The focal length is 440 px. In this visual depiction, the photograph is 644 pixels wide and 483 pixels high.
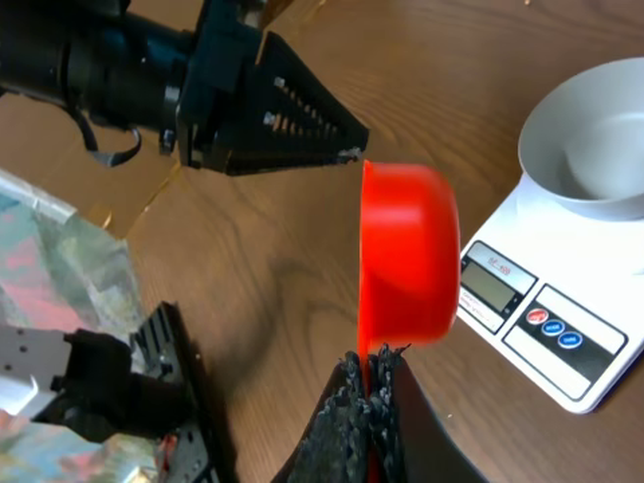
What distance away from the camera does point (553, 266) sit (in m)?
0.313

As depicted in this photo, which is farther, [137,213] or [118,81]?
[137,213]

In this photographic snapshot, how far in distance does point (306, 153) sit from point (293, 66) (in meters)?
0.046

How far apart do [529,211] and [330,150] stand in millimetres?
183

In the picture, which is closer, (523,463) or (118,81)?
(118,81)

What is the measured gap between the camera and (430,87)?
0.553 metres

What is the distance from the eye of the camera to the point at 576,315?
28.9 centimetres

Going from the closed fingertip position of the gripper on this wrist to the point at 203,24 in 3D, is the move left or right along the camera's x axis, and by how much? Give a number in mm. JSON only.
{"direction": "left", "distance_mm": 62}

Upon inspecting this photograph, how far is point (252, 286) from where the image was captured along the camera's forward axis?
0.586 metres

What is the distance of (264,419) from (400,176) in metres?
0.409

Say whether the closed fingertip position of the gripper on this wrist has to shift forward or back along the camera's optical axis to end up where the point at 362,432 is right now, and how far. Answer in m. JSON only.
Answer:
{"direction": "back", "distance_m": 0.027}

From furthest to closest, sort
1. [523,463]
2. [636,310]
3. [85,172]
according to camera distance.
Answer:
[85,172] → [523,463] → [636,310]

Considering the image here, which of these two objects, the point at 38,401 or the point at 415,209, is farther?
the point at 38,401

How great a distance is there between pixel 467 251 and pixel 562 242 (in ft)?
0.274

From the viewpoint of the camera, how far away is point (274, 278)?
22.21 inches

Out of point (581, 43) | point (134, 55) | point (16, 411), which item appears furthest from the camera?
point (581, 43)

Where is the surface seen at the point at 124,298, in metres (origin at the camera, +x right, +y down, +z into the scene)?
(-0.461, 0.134, 1.061)

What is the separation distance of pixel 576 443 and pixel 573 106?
24.4 cm

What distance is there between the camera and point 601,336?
10.76 inches

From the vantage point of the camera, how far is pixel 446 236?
102 millimetres

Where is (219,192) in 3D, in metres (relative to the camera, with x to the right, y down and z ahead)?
(-0.179, -0.087, 0.787)

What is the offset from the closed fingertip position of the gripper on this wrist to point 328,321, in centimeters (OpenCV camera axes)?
(0.0, 5.1, 37.5)

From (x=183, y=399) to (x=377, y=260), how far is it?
47.5cm

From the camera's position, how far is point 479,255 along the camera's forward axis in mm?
363

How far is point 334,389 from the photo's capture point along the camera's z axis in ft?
0.277

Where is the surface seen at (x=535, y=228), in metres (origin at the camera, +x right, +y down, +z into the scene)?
(0.168, -0.010, 0.326)

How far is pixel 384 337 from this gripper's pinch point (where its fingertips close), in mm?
15
